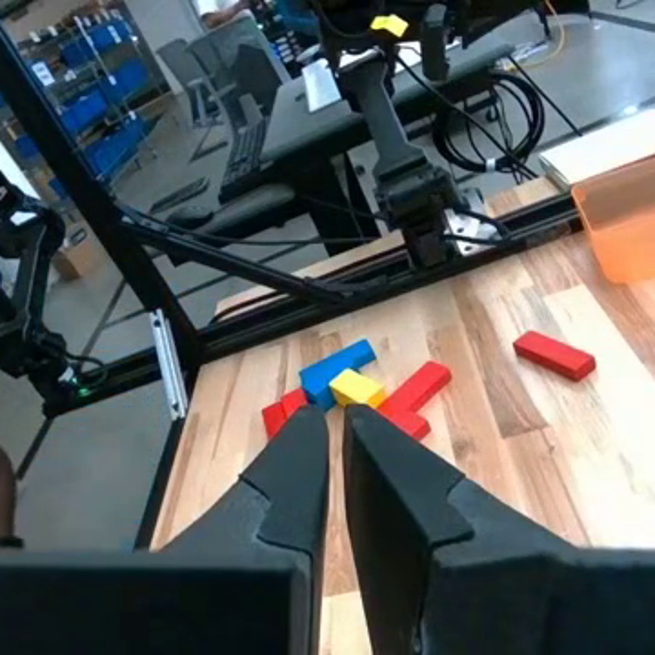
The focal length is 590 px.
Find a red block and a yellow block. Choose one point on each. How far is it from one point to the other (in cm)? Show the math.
Red block: at (566, 361), depth ≈ 53.2 cm
Yellow block: at (352, 388), depth ≈ 61.6 cm
Difference in the image plane ≈ 18.7 cm
Depth difference = 61.6 − 53.2 = 8.4 cm
Total distance = √(difference in the image plane² + depth difference²) = √(18.7² + 8.4²) = 20.5 cm
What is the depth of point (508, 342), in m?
0.608
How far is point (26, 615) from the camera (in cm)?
3.6
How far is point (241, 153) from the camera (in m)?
1.323
